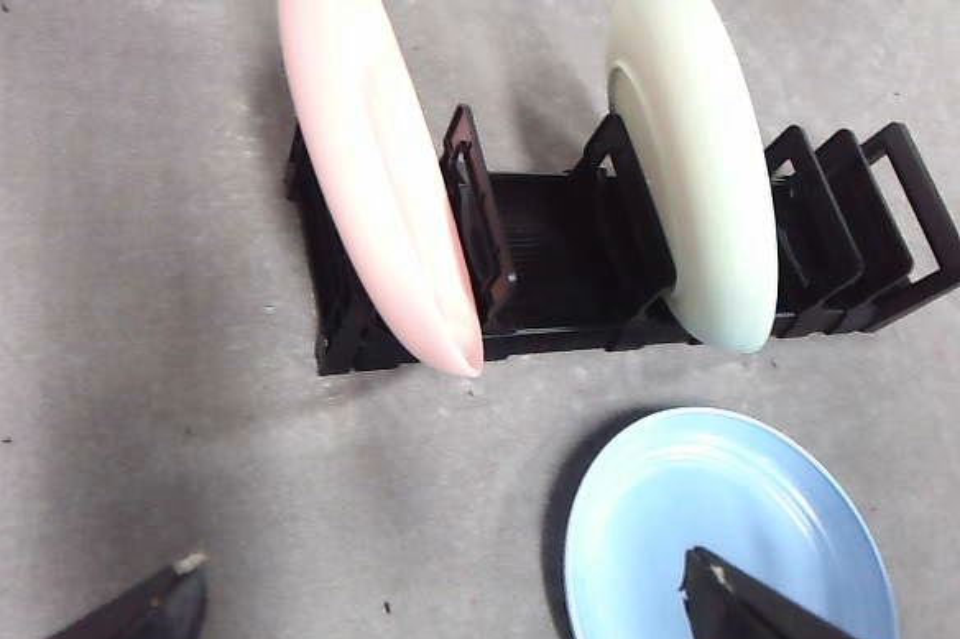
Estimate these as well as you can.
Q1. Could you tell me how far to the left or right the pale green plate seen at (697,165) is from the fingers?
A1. right by 10.2cm

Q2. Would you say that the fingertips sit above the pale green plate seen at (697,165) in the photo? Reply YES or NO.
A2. NO

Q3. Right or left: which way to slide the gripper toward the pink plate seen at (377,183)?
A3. left

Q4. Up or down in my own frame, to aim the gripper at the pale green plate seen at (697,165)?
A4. up

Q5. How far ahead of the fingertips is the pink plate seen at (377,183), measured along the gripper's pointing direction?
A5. 14.8cm

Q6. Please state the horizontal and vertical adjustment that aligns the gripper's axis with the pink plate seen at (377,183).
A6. left by 2.4cm; up by 5.0cm

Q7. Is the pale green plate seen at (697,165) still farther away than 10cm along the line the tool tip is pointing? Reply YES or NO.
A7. YES

